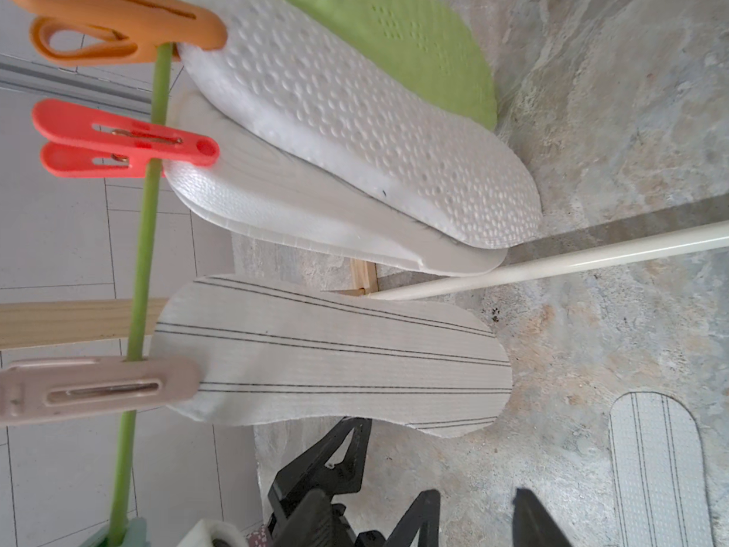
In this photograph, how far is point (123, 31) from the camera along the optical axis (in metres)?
0.137

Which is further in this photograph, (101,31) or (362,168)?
(362,168)

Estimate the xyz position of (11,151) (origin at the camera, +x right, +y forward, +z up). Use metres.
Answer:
(-0.499, 0.640, 0.163)

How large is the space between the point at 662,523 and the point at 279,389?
10.38 inches

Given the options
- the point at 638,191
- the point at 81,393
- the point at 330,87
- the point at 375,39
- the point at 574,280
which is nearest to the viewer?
the point at 81,393

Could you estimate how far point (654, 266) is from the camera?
0.234 metres

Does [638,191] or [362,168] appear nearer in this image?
[362,168]

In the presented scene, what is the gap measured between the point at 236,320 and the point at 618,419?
0.257 m

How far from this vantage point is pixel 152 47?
0.144 meters

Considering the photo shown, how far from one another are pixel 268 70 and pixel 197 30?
24 millimetres

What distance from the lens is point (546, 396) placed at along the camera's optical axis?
0.963 feet

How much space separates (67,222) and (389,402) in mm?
663

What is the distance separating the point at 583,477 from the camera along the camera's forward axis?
0.274m

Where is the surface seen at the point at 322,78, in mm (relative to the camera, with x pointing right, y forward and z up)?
(-16, 163, 73)

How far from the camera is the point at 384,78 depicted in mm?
186

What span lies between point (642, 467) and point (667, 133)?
0.205 meters

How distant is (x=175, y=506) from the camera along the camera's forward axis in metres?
0.695

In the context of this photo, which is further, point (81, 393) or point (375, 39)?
point (375, 39)

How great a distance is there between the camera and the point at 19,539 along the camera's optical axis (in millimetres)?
590

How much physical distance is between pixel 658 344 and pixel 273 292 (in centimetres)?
24.0

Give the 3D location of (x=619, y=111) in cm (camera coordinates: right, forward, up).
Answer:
(17.2, 24.6, 10.1)

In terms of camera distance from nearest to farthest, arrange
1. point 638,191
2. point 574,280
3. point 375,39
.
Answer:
point 375,39 → point 638,191 → point 574,280

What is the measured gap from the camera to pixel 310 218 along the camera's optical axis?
0.172 metres
